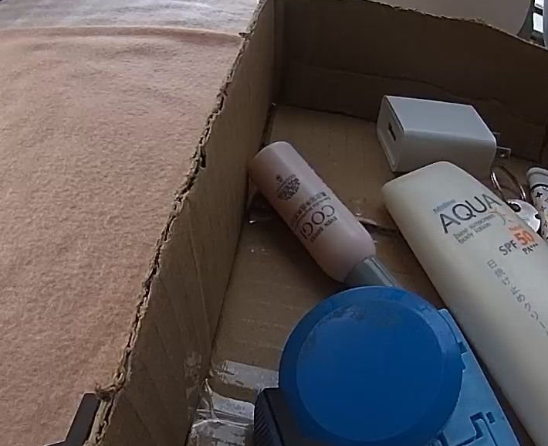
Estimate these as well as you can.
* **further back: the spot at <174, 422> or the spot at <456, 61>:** The spot at <456, 61>.
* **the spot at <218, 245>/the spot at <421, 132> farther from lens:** The spot at <421, 132>.
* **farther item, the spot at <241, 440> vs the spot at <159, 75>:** The spot at <159, 75>.
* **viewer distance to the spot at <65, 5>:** 35.0 cm.
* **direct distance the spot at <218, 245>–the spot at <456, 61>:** 15.8 cm.
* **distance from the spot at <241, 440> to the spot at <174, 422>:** 2.6 cm.
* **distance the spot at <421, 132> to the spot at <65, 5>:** 32.0 cm.
